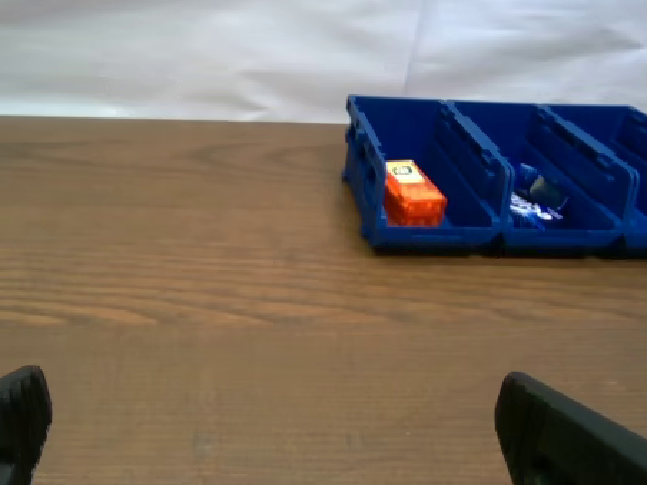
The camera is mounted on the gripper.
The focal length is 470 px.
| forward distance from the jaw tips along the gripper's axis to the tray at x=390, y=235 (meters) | 0.255 |
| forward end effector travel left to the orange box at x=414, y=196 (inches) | 11.2 |
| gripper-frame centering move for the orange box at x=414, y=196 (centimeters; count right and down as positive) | (+10.4, +7.1) |
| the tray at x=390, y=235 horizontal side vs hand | right |
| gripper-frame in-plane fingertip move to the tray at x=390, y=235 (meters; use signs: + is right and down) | (+0.082, +0.091) |
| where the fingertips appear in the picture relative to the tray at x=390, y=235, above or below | below |
